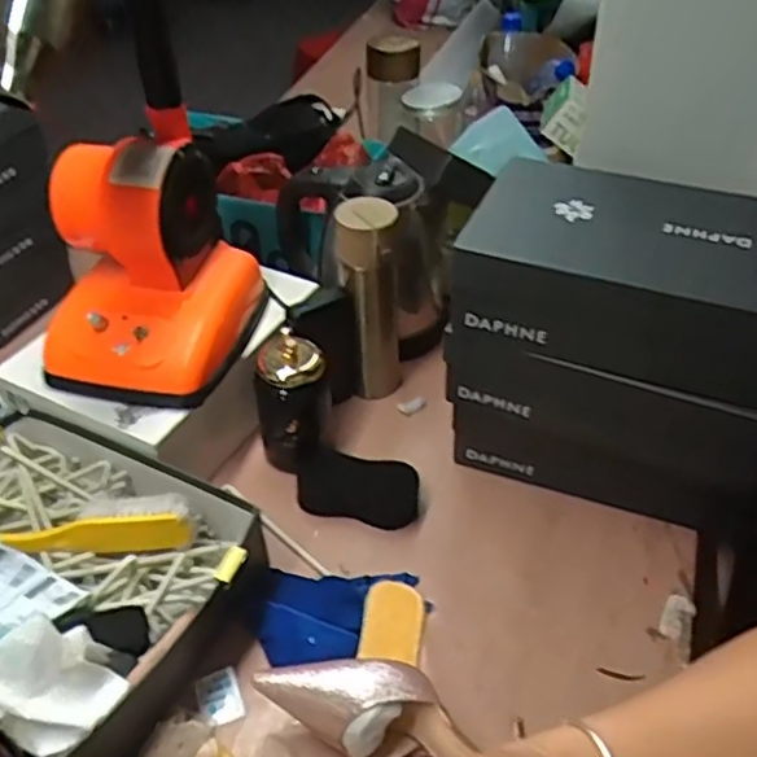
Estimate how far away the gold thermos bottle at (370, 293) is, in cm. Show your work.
Edge pixels: (365, 196), (369, 400)
Actual size ≈ 22.9 cm
Size in pixels = √((369 - 365)² + (400 - 196)²) = 204 px
Focal length ≈ 780 px
Distance from the camera = focal length · actual size / size in pixels = 780 · 22.9 / 204 = 87.6 cm
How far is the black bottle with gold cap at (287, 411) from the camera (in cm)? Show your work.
Edge pixels: (274, 335), (294, 473)
Actual size ≈ 14.5 cm
Size in pixels = √((294 - 274)² + (473 - 335)²) = 139 px
Distance from the camera = focal length · actual size / size in pixels = 780 · 14.5 / 139 = 81.4 cm
